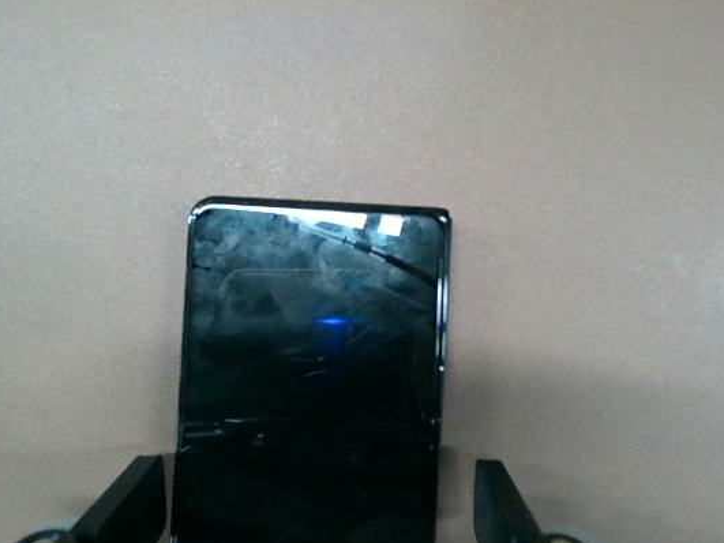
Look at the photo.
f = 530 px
Camera-to-slab seen at (312, 416) range?
1: 24.4 cm
2: 14.3 cm
3: 41.6 cm
-> 2
Determine whether pixel (584, 381) is located at a distance greater than 34 cm from the camera.
1: No
2: Yes
-> 1
Please tell me the depth of pixel (625, 329) as seen from the camera.
1: 7.9 cm
2: 15.7 cm
3: 31.2 cm
-> 2
How far from the slab seen at (312, 416) is pixel (57, 130)?
1: 11.0 cm
2: 6.5 cm
-> 1
From the camera, how far is pixel (25, 332)?
1: 30.5 cm
2: 3.6 cm
3: 7.4 cm
4: 15.0 cm
-> 4
Find the real distance, not the image one, between pixel (7, 359) and pixel (25, 332). (Unit: centimetres)
-> 0.9 cm.
